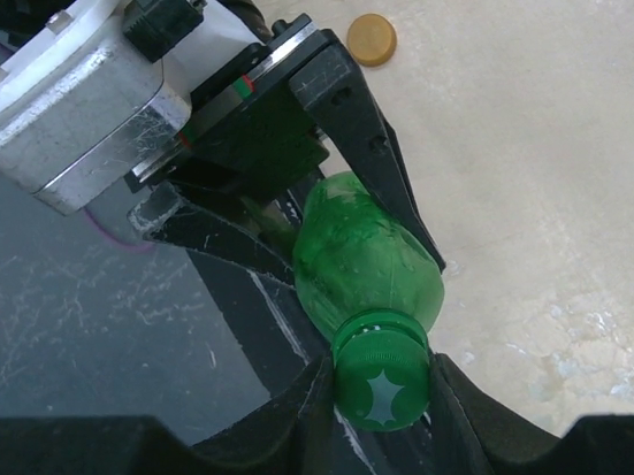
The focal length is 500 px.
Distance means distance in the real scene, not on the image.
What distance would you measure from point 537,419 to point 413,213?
10.78 inches

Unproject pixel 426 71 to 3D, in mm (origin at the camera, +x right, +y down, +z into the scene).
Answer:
(90, -136, 401)

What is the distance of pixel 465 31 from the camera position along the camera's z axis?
0.388 metres

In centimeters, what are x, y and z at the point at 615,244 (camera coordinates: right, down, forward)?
(23.0, 0.5, 35.7)

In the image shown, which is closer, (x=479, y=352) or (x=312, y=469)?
(x=312, y=469)

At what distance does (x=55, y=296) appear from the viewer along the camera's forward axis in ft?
1.773

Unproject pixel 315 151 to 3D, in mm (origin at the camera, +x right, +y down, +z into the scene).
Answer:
(0, -40, 236)

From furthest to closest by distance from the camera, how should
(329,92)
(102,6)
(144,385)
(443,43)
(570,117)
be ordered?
(144,385) → (443,43) → (570,117) → (329,92) → (102,6)

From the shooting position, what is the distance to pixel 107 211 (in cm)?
51.1

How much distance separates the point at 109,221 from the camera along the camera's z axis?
51.1cm

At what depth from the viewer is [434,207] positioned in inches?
15.97

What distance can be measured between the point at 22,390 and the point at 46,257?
0.480 ft

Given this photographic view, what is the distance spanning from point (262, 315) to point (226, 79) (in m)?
0.315

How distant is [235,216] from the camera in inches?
7.93

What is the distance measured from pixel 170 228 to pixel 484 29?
317mm

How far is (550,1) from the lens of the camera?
1.191ft

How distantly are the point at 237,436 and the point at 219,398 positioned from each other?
1.388 ft

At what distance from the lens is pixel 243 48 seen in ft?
0.543

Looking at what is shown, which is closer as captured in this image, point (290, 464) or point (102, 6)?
point (290, 464)

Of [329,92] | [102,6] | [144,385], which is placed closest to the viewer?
[102,6]

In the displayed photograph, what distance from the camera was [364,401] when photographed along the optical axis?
13.3 centimetres

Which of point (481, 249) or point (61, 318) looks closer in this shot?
point (481, 249)

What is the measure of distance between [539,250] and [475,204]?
6.2 centimetres
